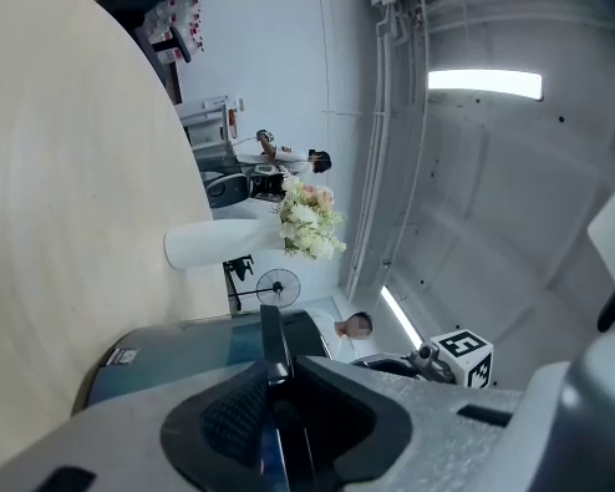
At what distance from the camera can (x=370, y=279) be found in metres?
4.877

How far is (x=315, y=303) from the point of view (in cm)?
460.6

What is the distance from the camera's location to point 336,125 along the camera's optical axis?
2877 mm

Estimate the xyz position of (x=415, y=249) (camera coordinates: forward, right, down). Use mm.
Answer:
(3692, 2201, 40)

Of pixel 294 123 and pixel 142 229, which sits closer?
pixel 142 229

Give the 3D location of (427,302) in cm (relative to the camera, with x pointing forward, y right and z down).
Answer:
(324.0, 229.4, 99.4)

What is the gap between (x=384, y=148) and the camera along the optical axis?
2.668m

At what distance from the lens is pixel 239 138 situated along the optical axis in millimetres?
2552

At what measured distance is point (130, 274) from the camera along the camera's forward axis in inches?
7.35

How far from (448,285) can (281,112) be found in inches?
152.18

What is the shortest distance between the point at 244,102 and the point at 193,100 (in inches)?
27.76

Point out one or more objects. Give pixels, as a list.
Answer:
- thin side handle (272, 339)

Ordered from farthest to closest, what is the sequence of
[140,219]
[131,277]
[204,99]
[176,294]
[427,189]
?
1. [427,189]
2. [204,99]
3. [176,294]
4. [140,219]
5. [131,277]

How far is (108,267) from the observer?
0.490 ft

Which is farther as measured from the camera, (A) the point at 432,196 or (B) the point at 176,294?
(A) the point at 432,196

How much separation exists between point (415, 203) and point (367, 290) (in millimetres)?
2512

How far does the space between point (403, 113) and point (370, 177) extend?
1.321 meters

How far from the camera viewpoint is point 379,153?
2.763 metres
